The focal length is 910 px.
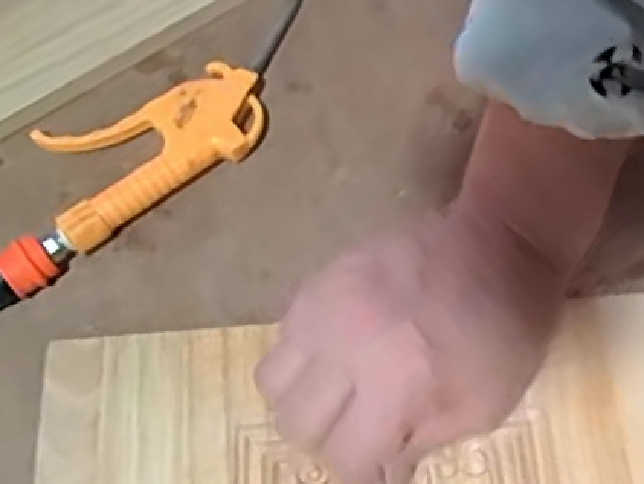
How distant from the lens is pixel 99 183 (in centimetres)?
50.1

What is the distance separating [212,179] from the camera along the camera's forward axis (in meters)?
0.491

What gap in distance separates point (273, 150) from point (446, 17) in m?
0.127

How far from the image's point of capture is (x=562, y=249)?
358 mm

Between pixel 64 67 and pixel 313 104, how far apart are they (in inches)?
5.57

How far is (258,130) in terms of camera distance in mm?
488

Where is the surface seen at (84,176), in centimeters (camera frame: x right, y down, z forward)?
(-12.9, -3.6, 49.9)

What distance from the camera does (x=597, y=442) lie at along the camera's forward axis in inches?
15.49

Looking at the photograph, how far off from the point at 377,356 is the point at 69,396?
17.1 cm

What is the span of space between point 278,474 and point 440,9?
0.915 feet

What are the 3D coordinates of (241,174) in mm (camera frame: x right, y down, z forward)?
(-43, -36, 494)

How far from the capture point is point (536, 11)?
0.324m

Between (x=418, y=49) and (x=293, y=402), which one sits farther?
(x=418, y=49)

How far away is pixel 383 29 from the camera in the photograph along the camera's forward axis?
0.524m

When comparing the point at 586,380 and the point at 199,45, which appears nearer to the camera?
the point at 586,380

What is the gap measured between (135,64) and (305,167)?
0.120 meters

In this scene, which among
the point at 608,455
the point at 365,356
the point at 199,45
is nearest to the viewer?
the point at 365,356

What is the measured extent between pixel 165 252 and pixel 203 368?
0.078m

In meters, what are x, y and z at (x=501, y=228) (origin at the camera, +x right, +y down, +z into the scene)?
(0.071, -0.005, 0.358)

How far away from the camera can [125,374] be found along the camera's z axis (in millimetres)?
433

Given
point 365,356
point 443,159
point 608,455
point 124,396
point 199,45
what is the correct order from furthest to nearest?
point 199,45 → point 443,159 → point 124,396 → point 608,455 → point 365,356

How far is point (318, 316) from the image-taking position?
0.363 m

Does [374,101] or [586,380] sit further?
[374,101]
